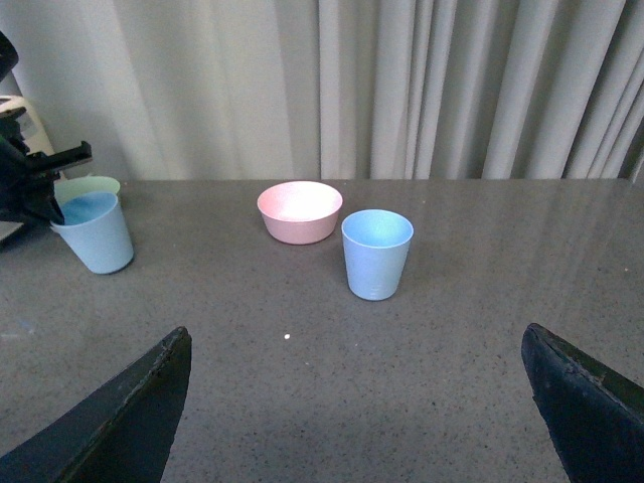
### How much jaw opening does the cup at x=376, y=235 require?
65 mm

